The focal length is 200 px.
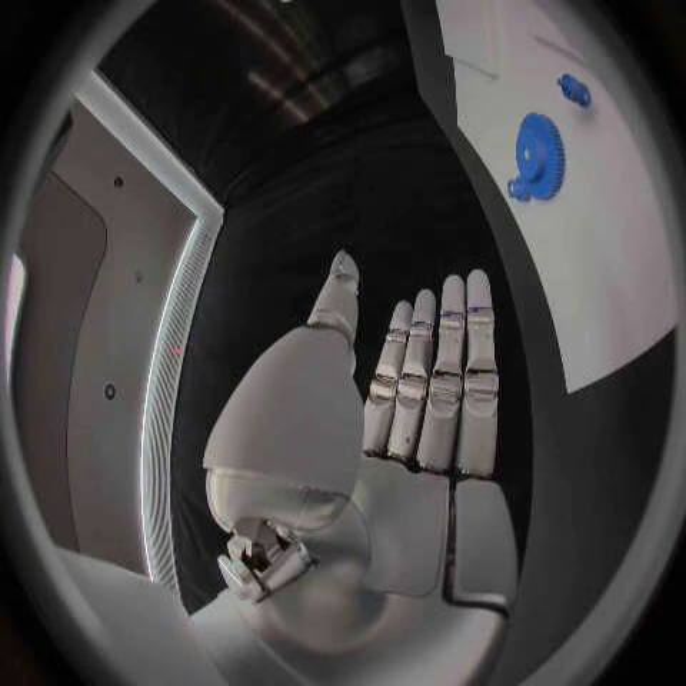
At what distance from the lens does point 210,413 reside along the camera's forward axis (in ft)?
3.073

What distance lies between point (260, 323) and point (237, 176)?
1299 millimetres

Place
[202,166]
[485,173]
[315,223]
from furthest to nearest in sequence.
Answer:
[202,166], [315,223], [485,173]

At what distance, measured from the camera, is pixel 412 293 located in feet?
2.103

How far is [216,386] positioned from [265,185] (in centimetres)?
134.9

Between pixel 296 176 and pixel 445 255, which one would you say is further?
pixel 296 176

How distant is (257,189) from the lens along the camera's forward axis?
55.26 inches

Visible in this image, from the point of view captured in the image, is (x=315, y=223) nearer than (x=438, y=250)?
No

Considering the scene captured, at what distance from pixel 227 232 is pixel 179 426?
1.351 meters

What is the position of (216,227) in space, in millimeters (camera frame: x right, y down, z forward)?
(-1270, -912, 1536)

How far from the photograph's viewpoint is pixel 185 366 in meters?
1.211

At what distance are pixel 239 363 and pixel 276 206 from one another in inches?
34.50

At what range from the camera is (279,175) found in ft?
4.293

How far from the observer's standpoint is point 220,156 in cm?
114.6

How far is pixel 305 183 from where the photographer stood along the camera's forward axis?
1091mm

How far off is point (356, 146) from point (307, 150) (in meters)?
0.415

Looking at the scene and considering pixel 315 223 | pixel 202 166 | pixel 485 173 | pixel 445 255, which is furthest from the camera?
pixel 202 166

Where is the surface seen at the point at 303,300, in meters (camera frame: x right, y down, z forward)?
(-0.184, -0.150, 0.833)

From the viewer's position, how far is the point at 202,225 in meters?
1.424

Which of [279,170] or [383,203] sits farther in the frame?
[279,170]

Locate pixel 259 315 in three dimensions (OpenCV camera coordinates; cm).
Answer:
(-44.3, -11.7, 93.8)

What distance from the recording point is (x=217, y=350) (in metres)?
1.037

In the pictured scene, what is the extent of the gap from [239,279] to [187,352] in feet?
2.281
